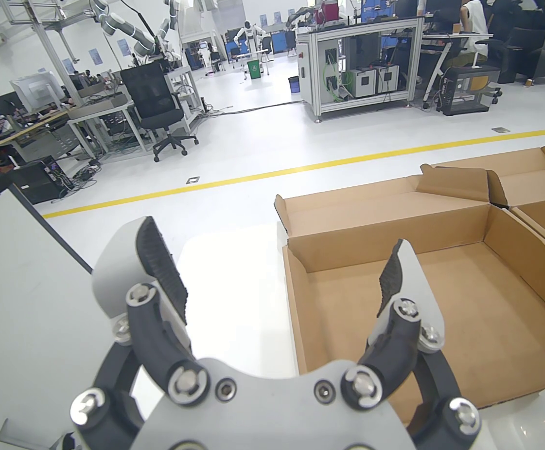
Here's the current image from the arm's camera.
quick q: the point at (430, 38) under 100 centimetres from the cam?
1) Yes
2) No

2

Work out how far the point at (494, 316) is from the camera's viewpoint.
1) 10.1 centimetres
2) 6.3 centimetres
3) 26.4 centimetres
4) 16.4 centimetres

3

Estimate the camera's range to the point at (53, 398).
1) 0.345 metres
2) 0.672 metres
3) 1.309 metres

1

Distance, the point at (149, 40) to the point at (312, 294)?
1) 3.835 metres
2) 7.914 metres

1

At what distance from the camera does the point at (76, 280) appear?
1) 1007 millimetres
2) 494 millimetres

2

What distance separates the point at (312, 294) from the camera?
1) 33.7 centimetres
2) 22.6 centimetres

1

